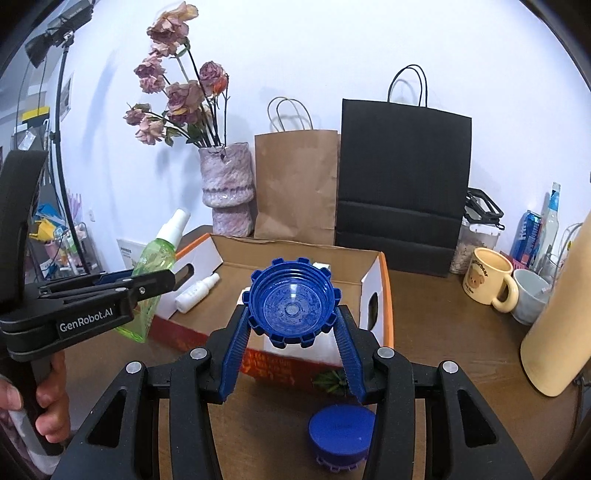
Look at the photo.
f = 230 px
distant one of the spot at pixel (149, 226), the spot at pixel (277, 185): the spot at pixel (149, 226)
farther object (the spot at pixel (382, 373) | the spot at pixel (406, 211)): the spot at pixel (406, 211)
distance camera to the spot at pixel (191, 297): 32.1 centimeters
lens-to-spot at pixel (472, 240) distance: 35.3 centimeters
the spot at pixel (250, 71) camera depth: 44.3 centimeters
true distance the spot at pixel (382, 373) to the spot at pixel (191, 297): 31.8 centimeters
